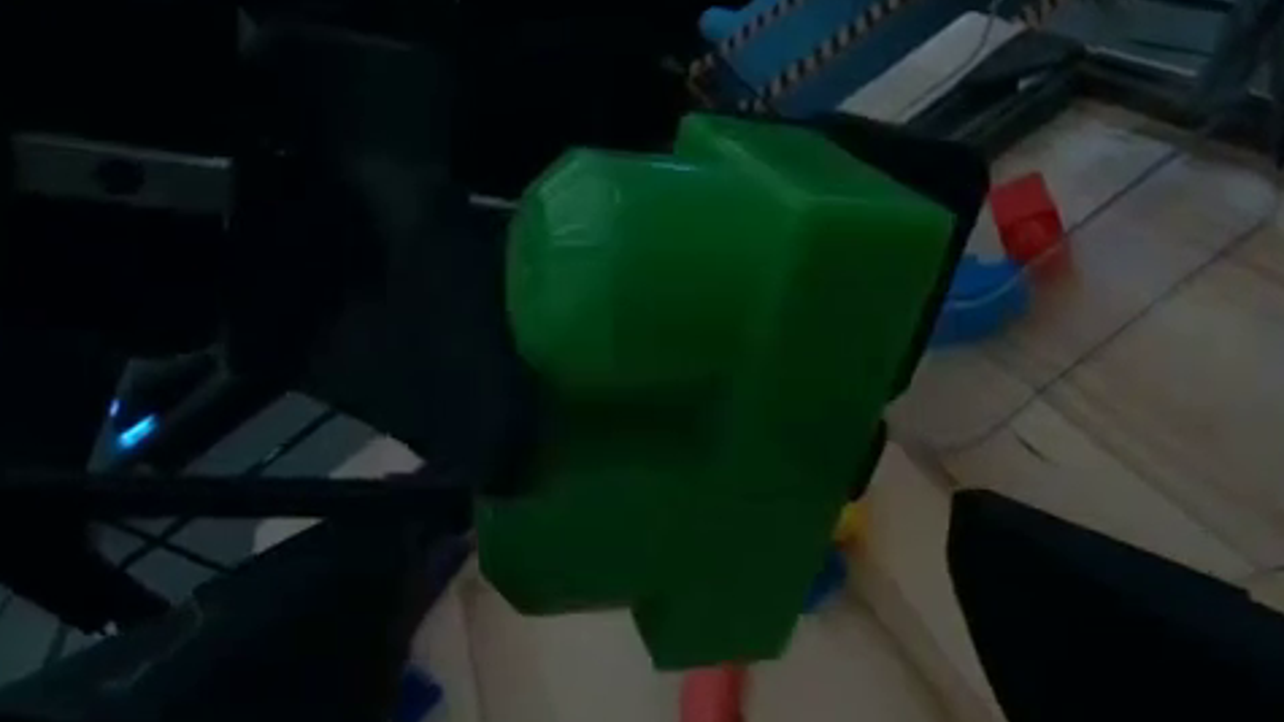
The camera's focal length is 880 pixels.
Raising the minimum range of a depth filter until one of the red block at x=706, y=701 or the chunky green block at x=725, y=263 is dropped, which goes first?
The chunky green block.

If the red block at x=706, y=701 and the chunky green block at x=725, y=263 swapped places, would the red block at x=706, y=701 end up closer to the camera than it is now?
Yes.

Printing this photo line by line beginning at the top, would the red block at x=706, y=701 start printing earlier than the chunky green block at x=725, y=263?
No.

